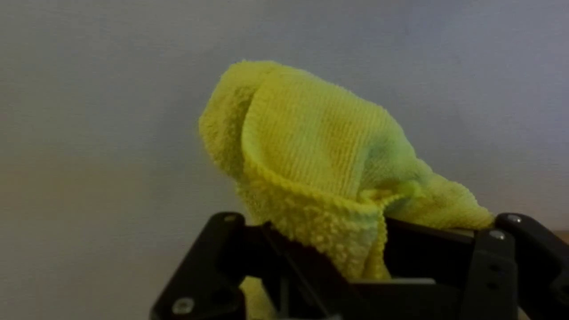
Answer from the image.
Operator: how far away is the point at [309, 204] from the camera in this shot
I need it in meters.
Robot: 0.107 m
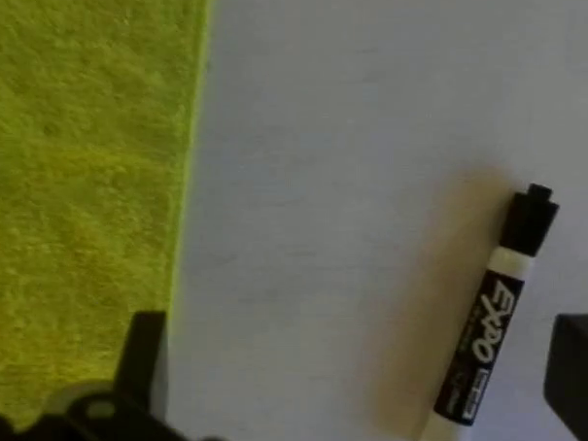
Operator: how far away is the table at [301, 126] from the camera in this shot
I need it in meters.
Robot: 0.274 m
